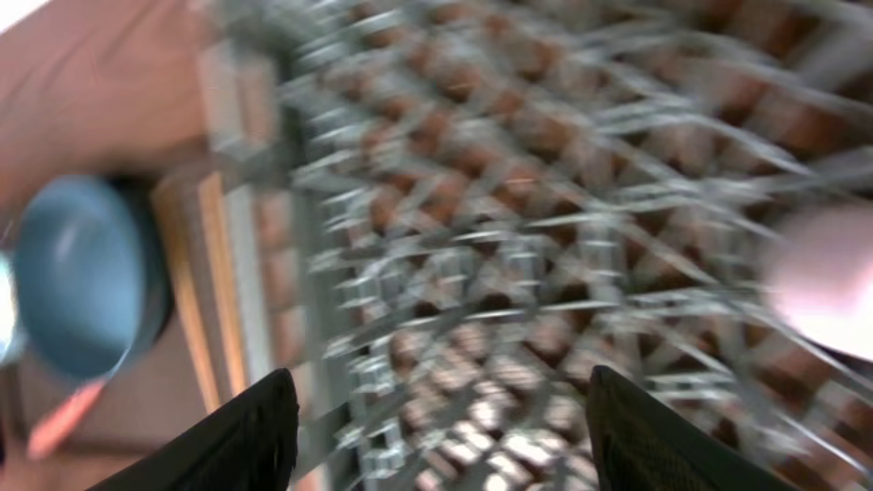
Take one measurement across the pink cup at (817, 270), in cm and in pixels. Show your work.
True span ≈ 7.2 cm
Endpoints: (817, 209), (817, 344)
Apparent span = 344 - 209 = 135 px
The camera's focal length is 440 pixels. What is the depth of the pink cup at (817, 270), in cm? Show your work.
Distance = focal length · true span / apparent span = 440 · 7.2 / 135 = 23.5 cm
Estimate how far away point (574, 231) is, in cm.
28.4
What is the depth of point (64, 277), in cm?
48.4
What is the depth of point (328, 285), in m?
0.342
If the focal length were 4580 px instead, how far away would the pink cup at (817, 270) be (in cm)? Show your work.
Distance = focal length · true span / apparent span = 4580 · 7.2 / 135 = 244.3 cm
